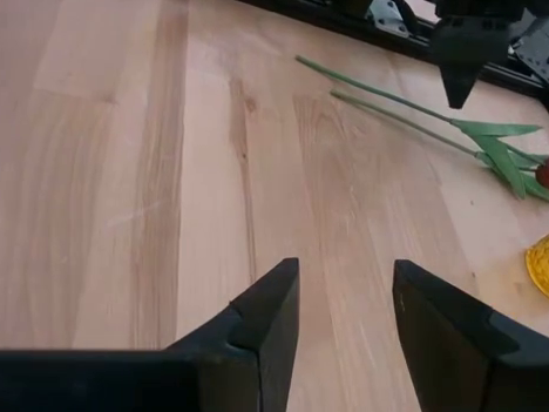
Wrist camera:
Q1. Measure how far the surface at column 185, row 92 and the surface at column 531, row 180 are from each other.
A1. 38.2 cm.

Q2. Which one's nearer, the surface at column 11, row 72 or the surface at column 319, row 103?
A2. The surface at column 11, row 72.

Q3. Camera-to-surface at column 221, row 195 range?
A3. 25.8 cm.

Q4. depth from camera for the surface at column 185, row 92
A4. 29.8 cm.

Q5. Please report the distance between the lens and the surface at column 141, row 231.
A5. 22.6 cm.

Q6. Camera-to-surface at column 256, row 46 range?
A6. 36.0 cm.

Q7. What distance separates the surface at column 531, row 180 from the camera?
A7. 40.3 cm.

